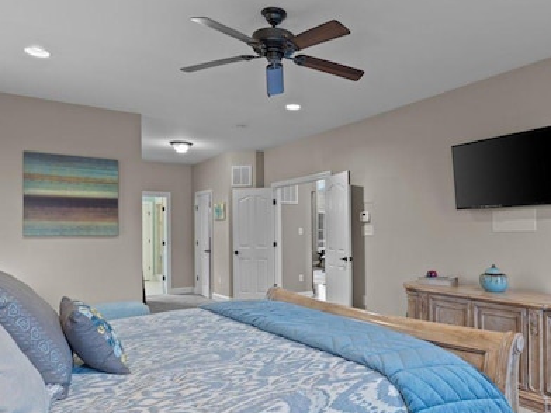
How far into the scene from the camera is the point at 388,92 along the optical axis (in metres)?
4.40

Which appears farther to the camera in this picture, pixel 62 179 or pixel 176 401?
pixel 62 179

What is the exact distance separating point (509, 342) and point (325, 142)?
15.7 feet

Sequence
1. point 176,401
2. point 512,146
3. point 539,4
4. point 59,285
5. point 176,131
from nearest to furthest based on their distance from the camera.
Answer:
point 176,401 → point 539,4 → point 512,146 → point 59,285 → point 176,131

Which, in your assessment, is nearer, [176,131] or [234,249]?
[176,131]

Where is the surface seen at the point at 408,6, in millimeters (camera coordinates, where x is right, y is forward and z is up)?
(844, 2771, 1258)

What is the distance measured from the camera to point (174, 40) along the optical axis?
11.2 ft

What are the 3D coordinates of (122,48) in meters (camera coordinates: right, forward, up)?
(-1.13, 3.60, 1.19)

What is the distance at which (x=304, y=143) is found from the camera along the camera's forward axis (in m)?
6.60

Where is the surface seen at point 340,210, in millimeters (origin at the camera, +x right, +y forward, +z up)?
(835, 5522, -47)

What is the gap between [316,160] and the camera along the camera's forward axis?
20.6 ft

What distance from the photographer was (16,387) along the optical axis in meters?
1.26

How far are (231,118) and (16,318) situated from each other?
14.1ft

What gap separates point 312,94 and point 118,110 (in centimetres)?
232

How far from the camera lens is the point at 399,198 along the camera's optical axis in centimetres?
492

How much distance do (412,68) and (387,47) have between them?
0.51 meters

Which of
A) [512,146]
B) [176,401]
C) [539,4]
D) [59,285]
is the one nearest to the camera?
[176,401]

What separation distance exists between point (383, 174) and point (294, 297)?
262 centimetres

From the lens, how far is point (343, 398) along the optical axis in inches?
52.5

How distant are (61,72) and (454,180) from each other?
367 cm

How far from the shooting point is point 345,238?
213 inches

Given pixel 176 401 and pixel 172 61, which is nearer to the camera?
pixel 176 401

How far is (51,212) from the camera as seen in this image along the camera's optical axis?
5062 mm
